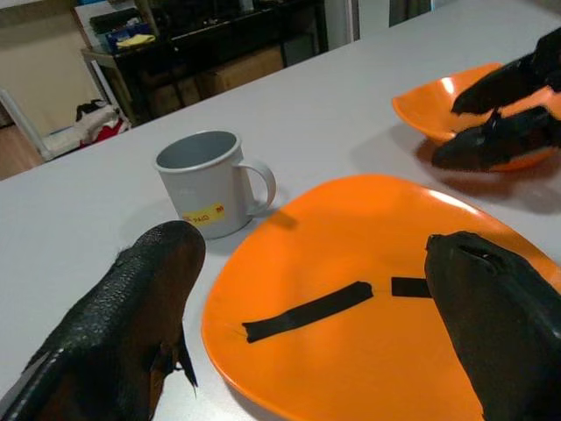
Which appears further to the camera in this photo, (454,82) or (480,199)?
(454,82)

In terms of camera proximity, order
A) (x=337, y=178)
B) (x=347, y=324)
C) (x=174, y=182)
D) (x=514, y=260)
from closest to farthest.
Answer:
1. (x=514, y=260)
2. (x=347, y=324)
3. (x=174, y=182)
4. (x=337, y=178)

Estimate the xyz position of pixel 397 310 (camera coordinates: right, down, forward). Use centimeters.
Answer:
(7.1, 6.2, 22.8)

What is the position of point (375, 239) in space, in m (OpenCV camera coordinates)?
(0.072, 0.021, 0.285)

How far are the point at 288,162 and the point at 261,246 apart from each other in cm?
15.9

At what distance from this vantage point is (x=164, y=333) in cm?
7.3

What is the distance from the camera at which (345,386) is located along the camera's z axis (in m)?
0.194

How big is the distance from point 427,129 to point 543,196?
0.356 ft

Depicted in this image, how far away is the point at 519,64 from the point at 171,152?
0.282 meters

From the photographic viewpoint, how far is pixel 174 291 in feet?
0.258

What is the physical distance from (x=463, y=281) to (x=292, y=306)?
0.572 ft

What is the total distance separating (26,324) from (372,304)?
27.3cm

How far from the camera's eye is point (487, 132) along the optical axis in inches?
8.74

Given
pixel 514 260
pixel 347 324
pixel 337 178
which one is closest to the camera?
pixel 514 260

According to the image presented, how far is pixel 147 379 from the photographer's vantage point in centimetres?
6.7

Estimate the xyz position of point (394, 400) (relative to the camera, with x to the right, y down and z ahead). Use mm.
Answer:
(56, 95, 182)

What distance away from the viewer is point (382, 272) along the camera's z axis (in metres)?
0.256

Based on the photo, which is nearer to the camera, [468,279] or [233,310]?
[468,279]

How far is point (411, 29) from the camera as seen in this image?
0.840 metres

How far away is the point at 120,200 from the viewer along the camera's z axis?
429mm

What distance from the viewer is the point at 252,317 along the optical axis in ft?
0.787

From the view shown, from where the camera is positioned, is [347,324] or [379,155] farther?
[379,155]

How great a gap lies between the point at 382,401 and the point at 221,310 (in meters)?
0.113
